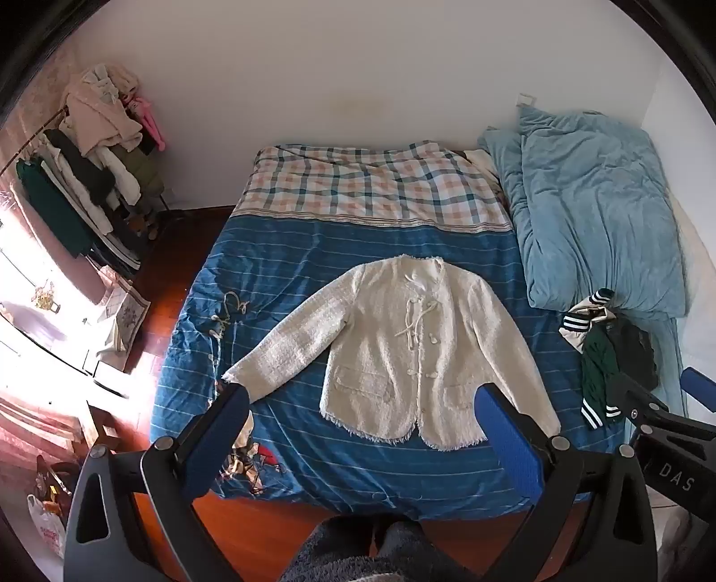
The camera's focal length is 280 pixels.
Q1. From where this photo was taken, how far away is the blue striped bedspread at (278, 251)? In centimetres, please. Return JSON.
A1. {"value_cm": 108.7}

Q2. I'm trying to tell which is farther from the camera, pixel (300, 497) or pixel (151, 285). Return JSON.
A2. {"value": "pixel (151, 285)"}

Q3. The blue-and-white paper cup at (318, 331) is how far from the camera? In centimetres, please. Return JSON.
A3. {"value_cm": null}

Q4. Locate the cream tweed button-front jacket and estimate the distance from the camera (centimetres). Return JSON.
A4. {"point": [416, 354], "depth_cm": 85.4}

